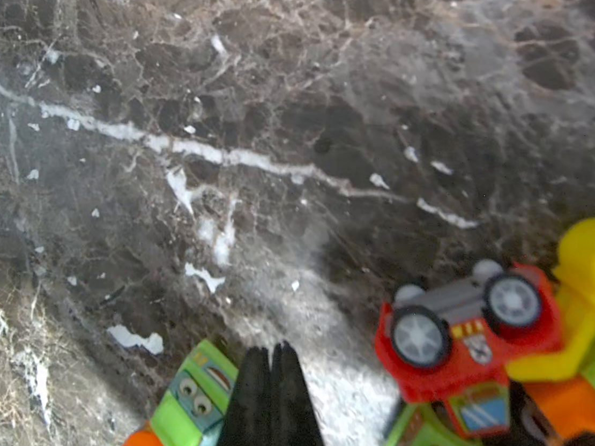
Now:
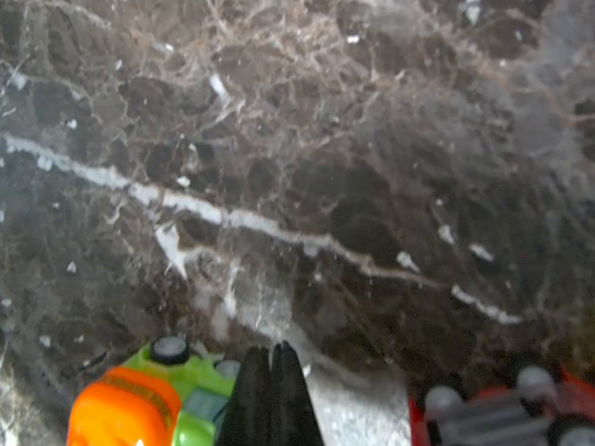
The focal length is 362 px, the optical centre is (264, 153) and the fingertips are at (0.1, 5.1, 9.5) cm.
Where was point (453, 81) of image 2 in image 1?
[413, 23]
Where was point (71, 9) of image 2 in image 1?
out of view
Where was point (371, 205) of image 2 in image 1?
[347, 135]
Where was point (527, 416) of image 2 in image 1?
[473, 288]
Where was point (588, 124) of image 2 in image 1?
[527, 49]
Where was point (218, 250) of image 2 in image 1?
[220, 186]
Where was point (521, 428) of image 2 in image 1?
[466, 295]
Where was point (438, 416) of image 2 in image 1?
[402, 302]
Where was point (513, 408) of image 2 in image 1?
[464, 287]
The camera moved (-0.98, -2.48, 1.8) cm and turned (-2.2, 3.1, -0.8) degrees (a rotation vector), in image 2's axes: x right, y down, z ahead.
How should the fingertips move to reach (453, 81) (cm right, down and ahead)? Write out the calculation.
Same point in image 1: (413, 23)
Lens distortion: small
Corrected for the turn = (413, 23) rotated by (2.2, -3.1, 0.8) degrees = (394, 12)
Shift in y = 12 - 81 = -69 px
Pixels from centre = 12 - 153 = -141 px
Depth = (focal length * move down - pixels from centre * move ahead) / shift = (362 * (-2.48) - (-141) * 1.8) / (-69) = (-897.76 - (-253.8)) / (-69) = -643.96 / (-69) = 9.3 cm
Right of the camera ≈ 4.9 cm
Down from the camera ≈ -1.7 cm
Offset = (right, down, depth) - fingertips = (4.9, -1.7, 9.3) - (0.1, 5.1, 9.5) = (4.8, -6.8, -0.2) cm
Between the fingers? no
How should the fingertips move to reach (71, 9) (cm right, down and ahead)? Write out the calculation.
Same point in image 1: out of view, so can't triangulate
Depth by eye ≈ 14.5 cm
Right of the camera ≈ -7.7 cm
Down from the camera ≈ -5.4 cm
Offset = (right, down, depth) - fingertips = (-7.7, -5.4, 14.5) - (0.1, 5.1, 9.5) = (-7.8, -10.5, 5.0) cm
Between the fingers? no
